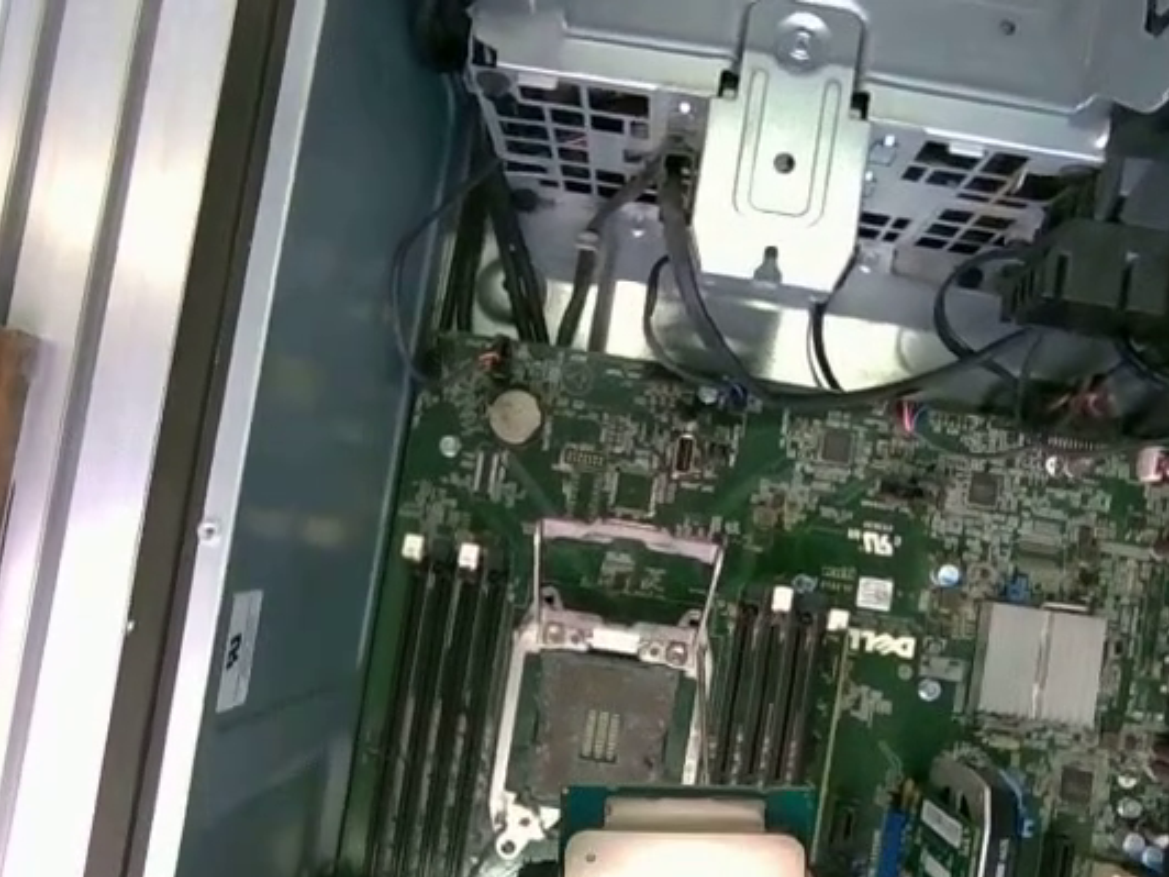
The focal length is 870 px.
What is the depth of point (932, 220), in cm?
31.8
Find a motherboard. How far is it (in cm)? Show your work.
Pixel: (897, 609)
Edges: (377, 635), (1165, 698)
Size in pixels = sqrt((1165 - 377)**2 + (698 - 635)**2) = 791 px
Actual size ~ 30.2 cm
Depth = focal length * actual size / size in pixels = 870 * 30.2 / 791 = 33.2 cm
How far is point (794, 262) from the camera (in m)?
0.254
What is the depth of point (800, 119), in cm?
25.5
